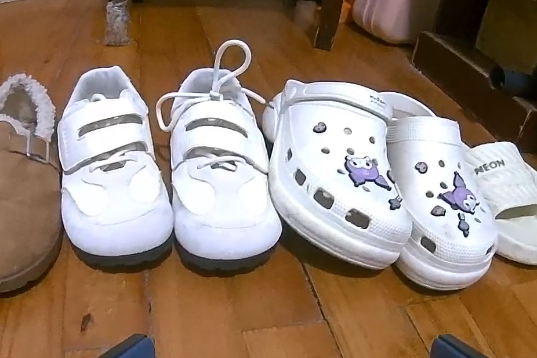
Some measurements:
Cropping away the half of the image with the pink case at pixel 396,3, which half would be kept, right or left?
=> Left
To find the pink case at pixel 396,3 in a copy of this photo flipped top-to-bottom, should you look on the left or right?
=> Right
